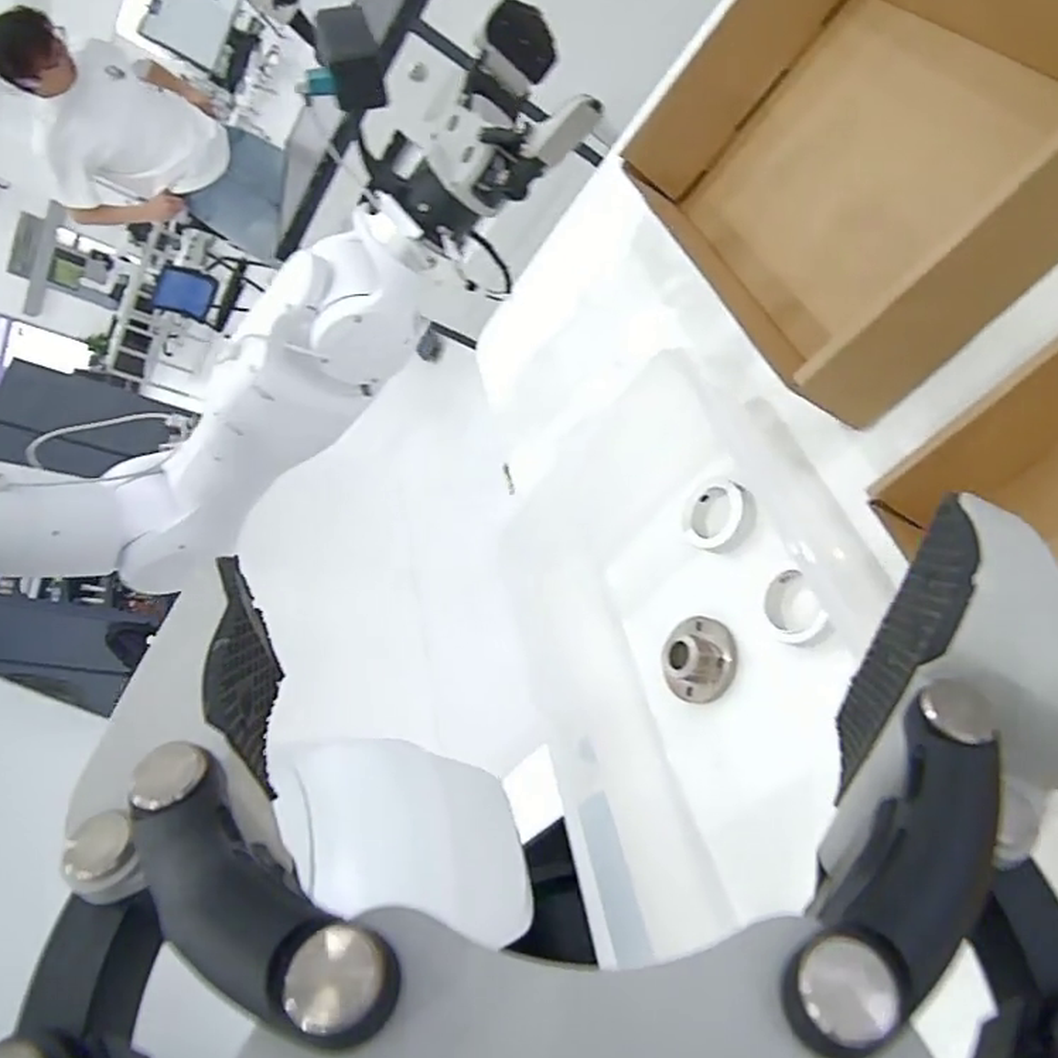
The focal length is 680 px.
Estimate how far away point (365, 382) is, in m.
0.542
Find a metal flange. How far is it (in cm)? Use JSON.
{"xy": [700, 659], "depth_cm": 42.6}
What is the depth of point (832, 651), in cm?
38.3
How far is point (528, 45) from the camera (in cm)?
46.1
